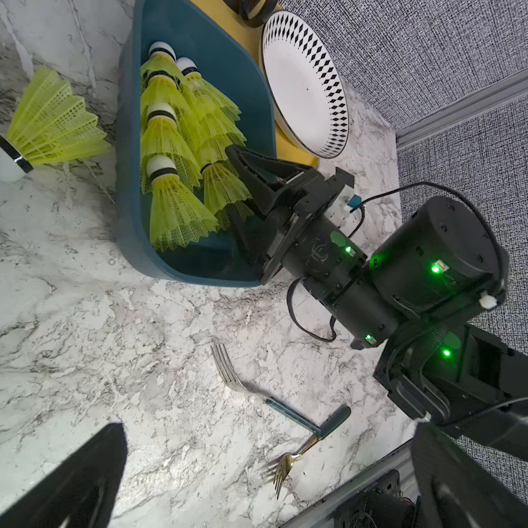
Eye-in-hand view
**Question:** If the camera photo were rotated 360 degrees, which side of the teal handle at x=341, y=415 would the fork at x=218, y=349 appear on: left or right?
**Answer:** left

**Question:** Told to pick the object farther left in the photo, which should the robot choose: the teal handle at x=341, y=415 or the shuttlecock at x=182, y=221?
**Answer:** the shuttlecock

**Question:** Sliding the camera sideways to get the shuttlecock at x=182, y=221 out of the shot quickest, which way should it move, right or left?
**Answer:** right

